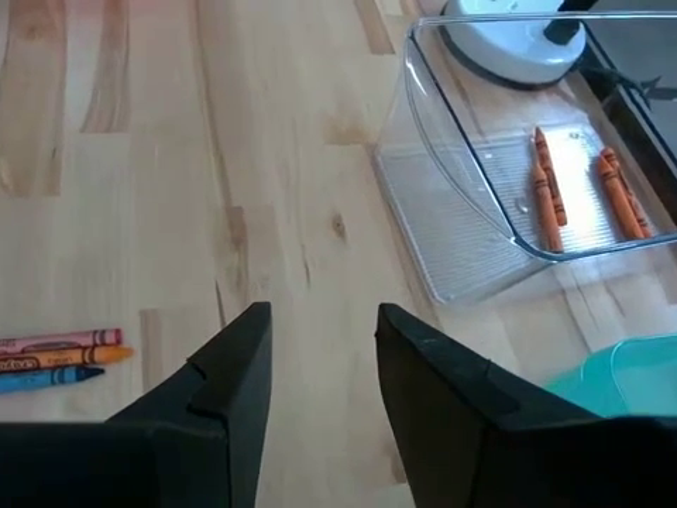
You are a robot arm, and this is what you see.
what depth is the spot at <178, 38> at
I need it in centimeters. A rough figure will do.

35 cm

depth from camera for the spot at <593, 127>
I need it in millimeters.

419 mm

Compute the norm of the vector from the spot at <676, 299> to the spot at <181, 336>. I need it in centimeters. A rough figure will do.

34 cm

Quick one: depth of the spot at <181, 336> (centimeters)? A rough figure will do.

24 cm

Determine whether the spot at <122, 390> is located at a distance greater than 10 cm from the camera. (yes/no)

yes

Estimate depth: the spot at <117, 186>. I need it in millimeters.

275 mm

